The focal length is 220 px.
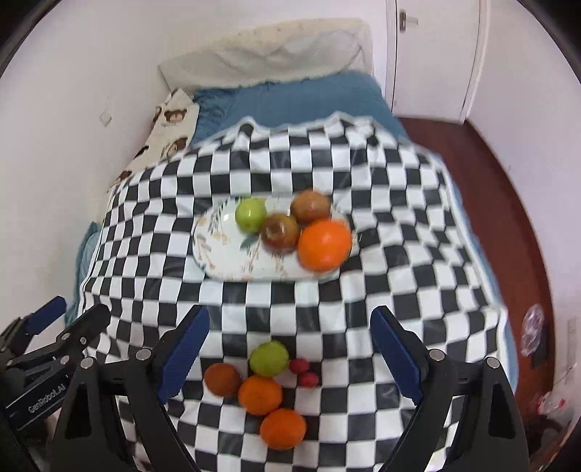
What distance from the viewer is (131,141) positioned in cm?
101.0

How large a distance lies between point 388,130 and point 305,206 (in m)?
0.819

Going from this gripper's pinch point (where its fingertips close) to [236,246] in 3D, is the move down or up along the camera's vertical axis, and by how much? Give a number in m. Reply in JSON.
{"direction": "up", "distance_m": 0.035}

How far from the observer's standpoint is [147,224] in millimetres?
378

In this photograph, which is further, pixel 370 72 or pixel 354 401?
pixel 370 72

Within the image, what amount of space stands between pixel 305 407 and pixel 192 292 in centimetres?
24.3

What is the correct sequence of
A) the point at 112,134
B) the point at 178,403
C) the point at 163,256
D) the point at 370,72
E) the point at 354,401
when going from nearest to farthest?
the point at 354,401 → the point at 178,403 → the point at 163,256 → the point at 112,134 → the point at 370,72

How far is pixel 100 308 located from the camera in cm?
11.4

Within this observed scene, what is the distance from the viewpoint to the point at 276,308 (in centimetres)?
32.0

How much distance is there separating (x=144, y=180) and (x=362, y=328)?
0.508 meters

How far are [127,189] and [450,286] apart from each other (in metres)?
0.664

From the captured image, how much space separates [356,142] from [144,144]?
1.263 metres

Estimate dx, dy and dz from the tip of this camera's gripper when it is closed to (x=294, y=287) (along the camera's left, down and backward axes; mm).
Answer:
(-8, 27, -213)

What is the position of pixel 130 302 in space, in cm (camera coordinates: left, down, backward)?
(29.4, 10.5, -33.1)

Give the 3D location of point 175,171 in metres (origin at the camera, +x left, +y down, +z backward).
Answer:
(0.228, -0.150, -0.393)

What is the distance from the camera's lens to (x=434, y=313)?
25.0cm

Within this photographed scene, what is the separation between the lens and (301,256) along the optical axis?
33.6 centimetres

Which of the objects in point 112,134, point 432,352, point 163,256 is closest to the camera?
point 432,352

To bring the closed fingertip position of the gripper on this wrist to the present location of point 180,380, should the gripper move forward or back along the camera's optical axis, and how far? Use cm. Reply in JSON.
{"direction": "back", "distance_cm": 5.7}

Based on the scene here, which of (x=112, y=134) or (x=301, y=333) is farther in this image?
(x=112, y=134)

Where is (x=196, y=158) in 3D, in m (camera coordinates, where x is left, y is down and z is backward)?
(0.183, -0.174, -0.393)

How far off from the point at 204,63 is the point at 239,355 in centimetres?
177.1

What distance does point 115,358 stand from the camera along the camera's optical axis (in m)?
0.295

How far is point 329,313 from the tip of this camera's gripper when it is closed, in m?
0.203

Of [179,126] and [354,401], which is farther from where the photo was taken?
[179,126]

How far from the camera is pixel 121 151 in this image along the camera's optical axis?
94.1 cm

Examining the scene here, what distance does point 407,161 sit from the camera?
37.5 cm
